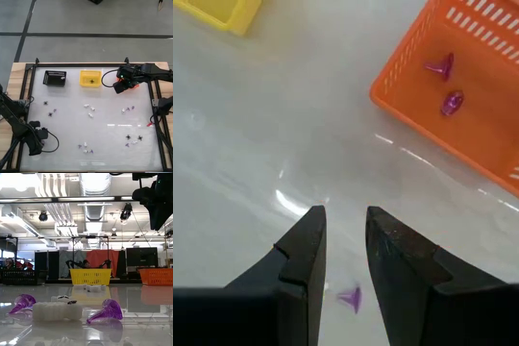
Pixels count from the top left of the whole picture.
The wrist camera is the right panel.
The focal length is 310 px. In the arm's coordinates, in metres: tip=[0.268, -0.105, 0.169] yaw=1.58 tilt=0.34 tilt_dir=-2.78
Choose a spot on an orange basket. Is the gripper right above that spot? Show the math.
Orange basket: pixel (498, 115)
Going straight down, the gripper lands at: (357, 184)
Gap right in the image ≈ 0.123 m
Gap up in the image ≈ 0.061 m
Image right, in the arm's axes = (cos(yaw), sin(yaw)) = (cos(1.58), sin(1.58)) = (-0.009, 1.000)
Image up, in the arm's axes = (-sin(yaw), cos(yaw)) = (-1.000, -0.009)
Move = gap right × image right + gap up × image up = 0.123 × (-0.009, 1.000) + 0.061 × (-1.000, -0.009) = (-0.062, 0.122) m
Target = tip + move = (0.268, -0.105) + (-0.062, 0.122) = (0.206, 0.017) m
Distance to move = √((-0.062)² + 0.122²) = 0.137 m
Lined up (within 0.02 m)? 0.137 ≥ 0.02, so no
